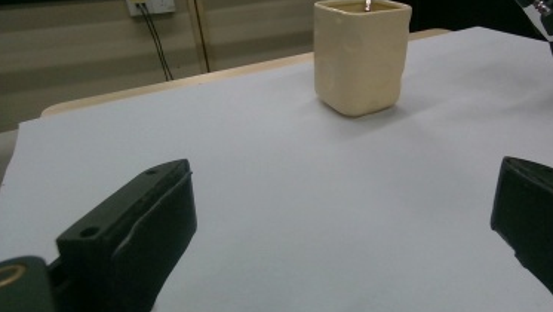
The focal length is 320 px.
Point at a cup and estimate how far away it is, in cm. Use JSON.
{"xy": [361, 36], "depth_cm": 29.9}
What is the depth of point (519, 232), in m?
0.08
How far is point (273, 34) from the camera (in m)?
1.62
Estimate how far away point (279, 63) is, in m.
0.57
